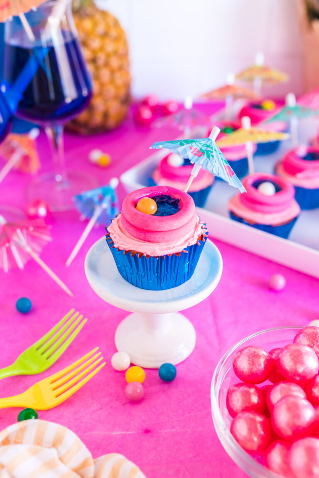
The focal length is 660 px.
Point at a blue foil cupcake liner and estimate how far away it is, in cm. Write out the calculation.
Pixel: (157, 267)
Edge pixels: (117, 267), (196, 264)
Apparent size = sqrt((196 - 117)**2 + (267 - 264)**2) = 79 px
Real size ~ 5.4 cm
Depth = focal length * real size / apparent size = 660 * 5.4 / 79 = 45.1 cm
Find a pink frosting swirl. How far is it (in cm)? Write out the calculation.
Pixel: (157, 222)
Edge pixels: (120, 216), (196, 216)
Apparent size = 196 - 120 = 76 px
Real size ~ 5.1 cm
Depth = focal length * real size / apparent size = 660 * 5.1 / 76 = 44.3 cm
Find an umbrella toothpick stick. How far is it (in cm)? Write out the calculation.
Pixel: (41, 263)
Edge pixels: (16, 230), (72, 296)
Apparent size = sqrt((72 - 16)**2 + (296 - 230)**2) = 87 px
Real size ~ 7.2 cm
Depth = focal length * real size / apparent size = 660 * 7.2 / 87 = 54.6 cm
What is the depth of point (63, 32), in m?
0.627
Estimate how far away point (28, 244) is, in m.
0.557
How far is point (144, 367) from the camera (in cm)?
49.8
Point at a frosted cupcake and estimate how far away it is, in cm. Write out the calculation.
Pixel: (156, 237)
Edge pixels: (149, 289), (164, 186)
Apparent size = sqrt((164 - 149)**2 + (289 - 186)**2) = 104 px
Real size ~ 7.1 cm
Depth = focal length * real size / apparent size = 660 * 7.1 / 104 = 45.1 cm
